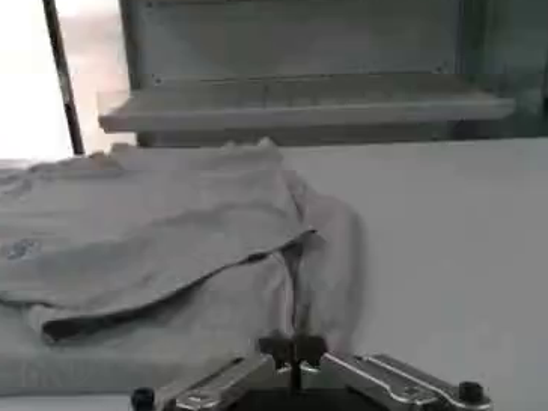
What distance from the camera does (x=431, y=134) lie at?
1437 mm

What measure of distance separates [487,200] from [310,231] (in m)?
0.153

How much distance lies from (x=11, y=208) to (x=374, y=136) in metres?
1.158

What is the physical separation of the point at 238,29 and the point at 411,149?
38.75 inches

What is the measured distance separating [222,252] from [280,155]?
0.686ft

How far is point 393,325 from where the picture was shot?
0.244 m

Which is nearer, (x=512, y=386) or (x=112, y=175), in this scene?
(x=512, y=386)

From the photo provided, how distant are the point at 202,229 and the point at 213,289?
81 millimetres

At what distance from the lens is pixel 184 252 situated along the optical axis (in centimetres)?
32.3

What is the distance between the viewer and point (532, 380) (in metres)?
0.203

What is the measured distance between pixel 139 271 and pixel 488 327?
200 millimetres

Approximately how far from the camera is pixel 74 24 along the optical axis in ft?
5.248

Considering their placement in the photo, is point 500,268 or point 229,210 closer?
point 500,268

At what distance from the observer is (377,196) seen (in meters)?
0.409

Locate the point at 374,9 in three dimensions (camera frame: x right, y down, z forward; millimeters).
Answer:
(267, -519, 1361)

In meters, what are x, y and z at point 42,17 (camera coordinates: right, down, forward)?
(-0.729, -0.590, 1.610)

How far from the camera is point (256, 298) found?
268 millimetres

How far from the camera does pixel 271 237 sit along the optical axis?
335 mm

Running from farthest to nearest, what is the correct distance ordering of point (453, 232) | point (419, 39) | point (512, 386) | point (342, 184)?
1. point (419, 39)
2. point (342, 184)
3. point (453, 232)
4. point (512, 386)

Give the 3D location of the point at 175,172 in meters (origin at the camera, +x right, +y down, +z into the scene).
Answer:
(-0.096, -0.032, 0.489)

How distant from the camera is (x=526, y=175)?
44.0cm

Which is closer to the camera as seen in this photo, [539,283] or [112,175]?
[539,283]

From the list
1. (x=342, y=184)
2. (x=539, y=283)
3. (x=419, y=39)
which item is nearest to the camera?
(x=539, y=283)
